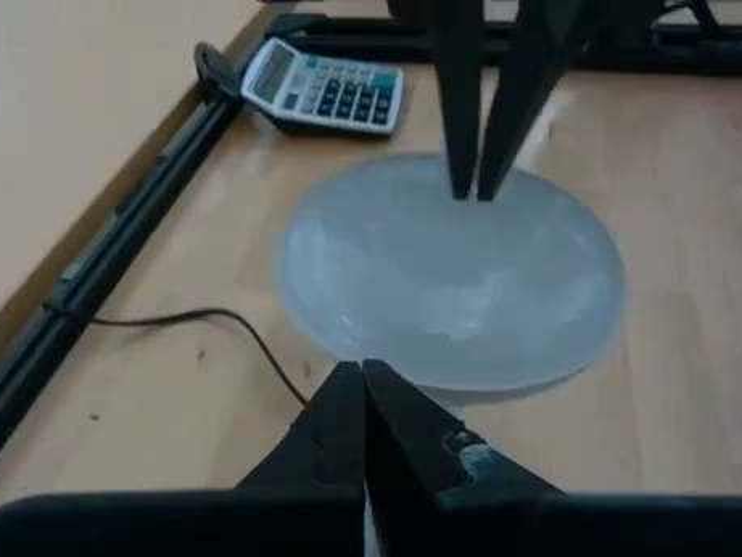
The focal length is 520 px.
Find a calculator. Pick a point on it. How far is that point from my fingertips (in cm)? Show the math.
Where the fingertips would meet: pixel (362, 386), depth: about 11.0 cm
Calculator: pixel (319, 95), depth: about 48.8 cm
Forward = object depth - fingertip depth = 48.8 - 11.0 = 37.8 cm
Right of the fingertips: about -0.5 cm
Down from the fingertips: about -20.6 cm
Total distance = sqrt(forward^2 + right^2 + down^2) = sqrt(37.8^2 + (-0.5)^2 + (-20.6)^2) = 43.1 cm
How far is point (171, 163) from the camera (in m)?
0.445
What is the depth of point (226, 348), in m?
0.333
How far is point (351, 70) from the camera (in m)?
0.520
